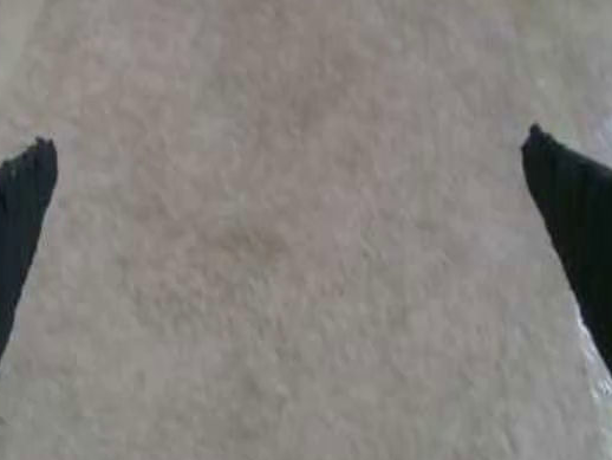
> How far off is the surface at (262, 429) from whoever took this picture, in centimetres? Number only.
40.5
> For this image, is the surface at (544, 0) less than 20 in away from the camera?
no
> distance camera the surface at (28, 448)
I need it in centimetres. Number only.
36.8
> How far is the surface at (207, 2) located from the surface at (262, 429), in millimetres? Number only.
347
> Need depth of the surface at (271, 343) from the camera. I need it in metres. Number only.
0.435
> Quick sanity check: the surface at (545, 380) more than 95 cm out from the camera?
no
